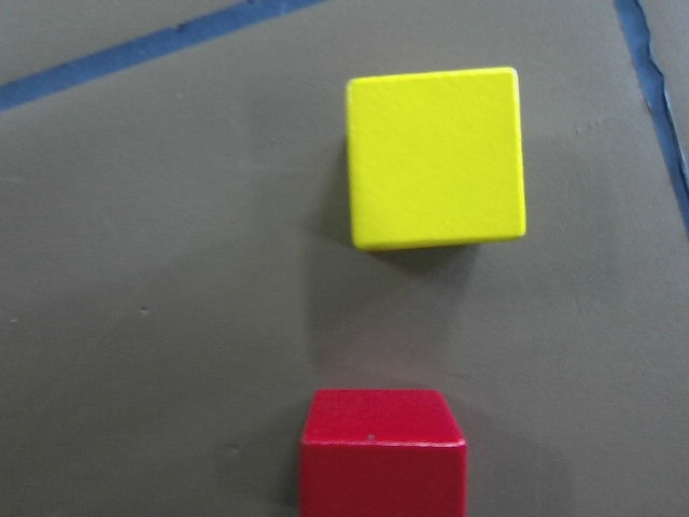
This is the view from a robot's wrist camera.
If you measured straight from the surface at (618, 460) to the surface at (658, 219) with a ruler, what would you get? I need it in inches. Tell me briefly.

About 3.7 in apart.

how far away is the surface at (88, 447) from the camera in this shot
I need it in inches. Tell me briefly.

7.8 in or so.

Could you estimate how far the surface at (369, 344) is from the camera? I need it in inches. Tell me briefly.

Depth: 7.6 in.

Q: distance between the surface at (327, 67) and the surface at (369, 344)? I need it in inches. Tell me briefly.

Just about 4.2 in.

